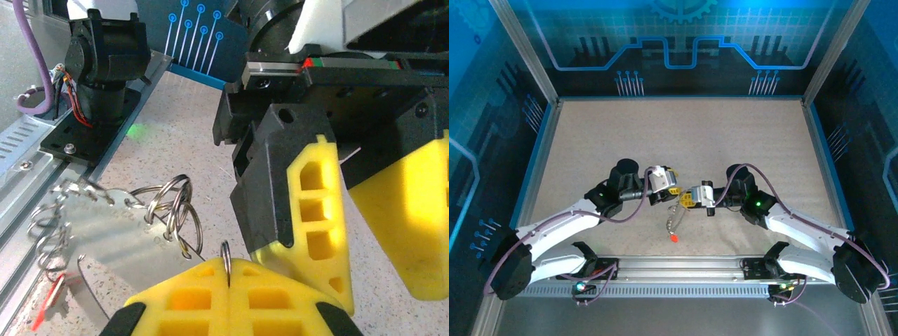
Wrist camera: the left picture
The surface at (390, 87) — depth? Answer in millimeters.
104

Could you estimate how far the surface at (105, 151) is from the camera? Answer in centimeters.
36.4

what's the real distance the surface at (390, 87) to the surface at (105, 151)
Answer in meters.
0.343

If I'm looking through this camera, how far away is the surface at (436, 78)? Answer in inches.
4.4

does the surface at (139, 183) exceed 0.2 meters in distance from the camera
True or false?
True.

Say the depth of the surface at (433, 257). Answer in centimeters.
10.6

